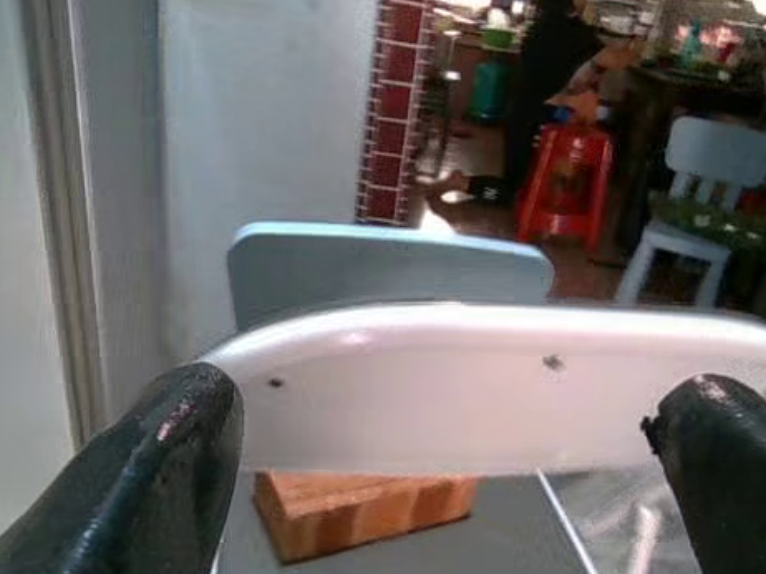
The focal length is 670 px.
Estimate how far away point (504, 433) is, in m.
0.42
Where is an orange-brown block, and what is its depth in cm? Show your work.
Location: (357, 505)
Edge pixels: (260, 517), (454, 522)
Size in the image = sqrt((454 - 260)^2 + (522 - 517)^2) = 194 px
Actual size: about 19.8 cm
Distance = focal length * actual size / size in the image = 670 * 19.8 / 194 = 68.4 cm
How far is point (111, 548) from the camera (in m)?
0.06
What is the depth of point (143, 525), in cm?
6.6
